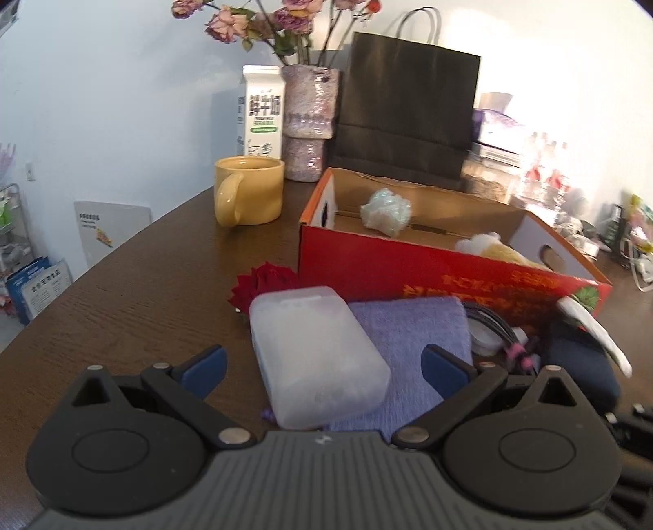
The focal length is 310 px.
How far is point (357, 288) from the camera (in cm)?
25.1
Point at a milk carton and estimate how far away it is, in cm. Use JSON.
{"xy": [261, 114], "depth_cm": 49.5}
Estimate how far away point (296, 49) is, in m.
0.465
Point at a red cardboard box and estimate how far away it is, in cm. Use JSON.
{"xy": [408, 273], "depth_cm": 23.7}
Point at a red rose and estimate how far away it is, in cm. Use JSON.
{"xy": [265, 281], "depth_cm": 22.9}
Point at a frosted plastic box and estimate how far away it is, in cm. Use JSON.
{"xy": [314, 355], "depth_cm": 15.8}
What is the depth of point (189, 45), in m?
0.569
